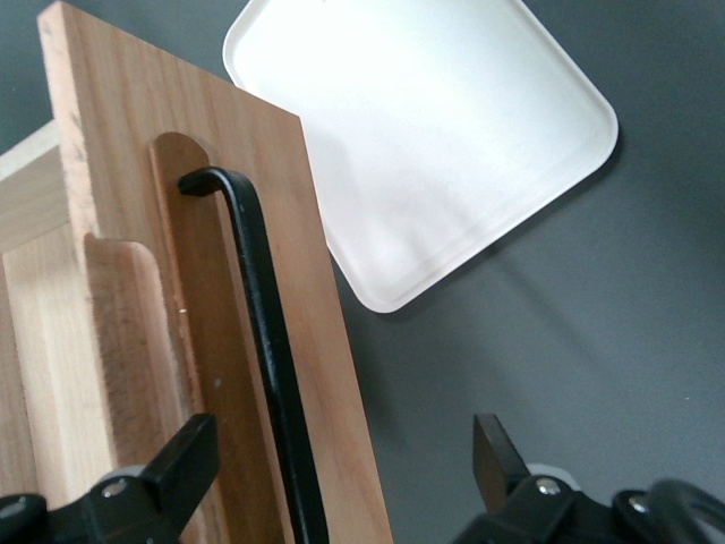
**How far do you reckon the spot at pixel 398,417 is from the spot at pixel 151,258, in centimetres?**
~33.0 cm

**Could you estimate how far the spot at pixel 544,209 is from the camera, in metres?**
Close to 0.356 m.

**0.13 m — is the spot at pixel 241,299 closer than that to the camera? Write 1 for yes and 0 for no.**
0

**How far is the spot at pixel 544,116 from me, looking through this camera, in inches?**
13.8 in, roughly.

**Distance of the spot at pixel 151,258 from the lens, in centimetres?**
Somewhere near 16.1 cm.

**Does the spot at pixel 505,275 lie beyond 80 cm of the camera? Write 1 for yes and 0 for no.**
0

